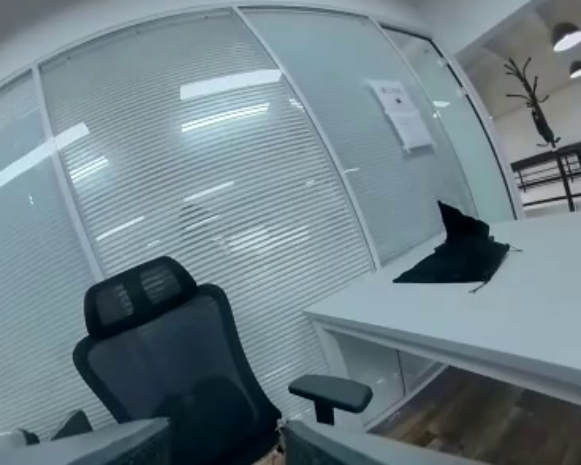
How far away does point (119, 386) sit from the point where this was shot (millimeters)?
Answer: 472 mm.
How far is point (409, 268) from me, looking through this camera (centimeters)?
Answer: 98.3 cm.
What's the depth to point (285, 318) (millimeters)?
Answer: 923 mm.
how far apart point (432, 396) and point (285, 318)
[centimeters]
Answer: 102.3 cm.
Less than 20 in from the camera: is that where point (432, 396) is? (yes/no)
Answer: No.
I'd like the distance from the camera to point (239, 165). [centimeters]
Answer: 99.6 cm.
